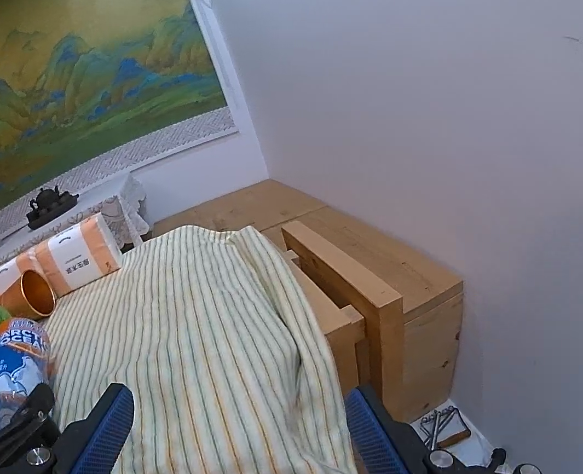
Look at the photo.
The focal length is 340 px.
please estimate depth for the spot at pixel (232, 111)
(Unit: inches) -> 70.0 inches
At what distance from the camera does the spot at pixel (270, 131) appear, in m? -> 1.638 meters
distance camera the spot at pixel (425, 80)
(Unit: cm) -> 63.4 centimeters
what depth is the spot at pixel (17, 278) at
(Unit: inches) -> 14.8 inches
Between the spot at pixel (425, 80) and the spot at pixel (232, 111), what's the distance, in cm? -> 134.1 centimeters
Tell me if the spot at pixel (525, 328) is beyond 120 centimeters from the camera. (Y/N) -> N
